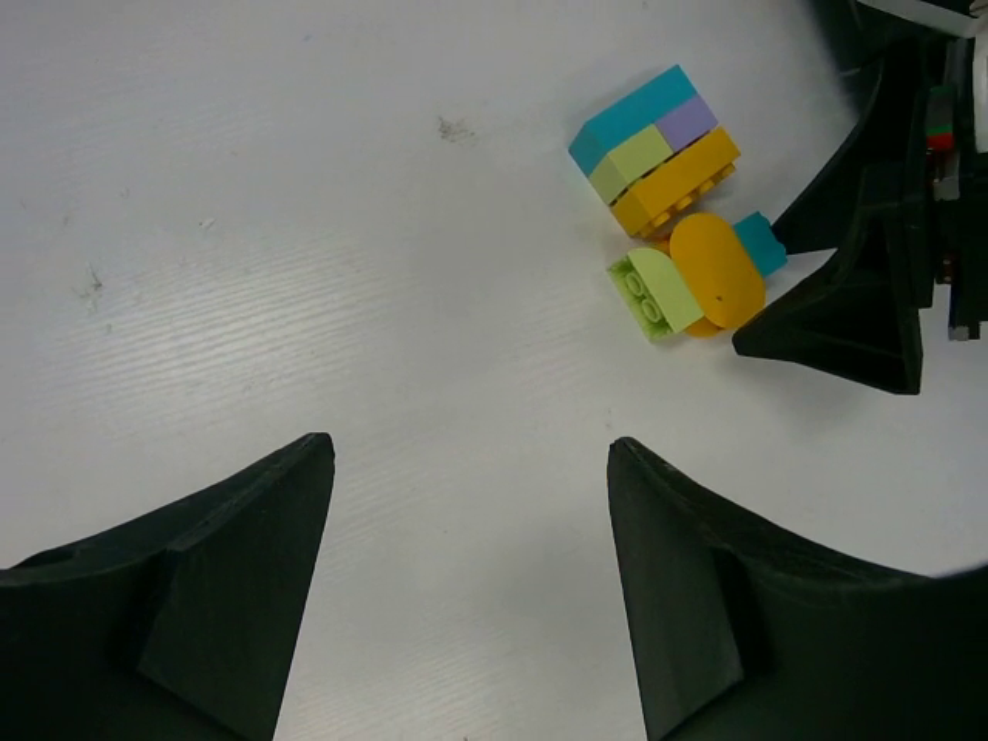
Operator: Compared with the jaws, is the yellow-green brick located at column 646, row 150 on the left or the right?
Robot: Right
Operator: How far ahead of your fingertips is the yellow-green brick located at column 646, row 150, counting only the way the gripper faces? Give it in centimeters.
Robot: ~20.0 centimetres
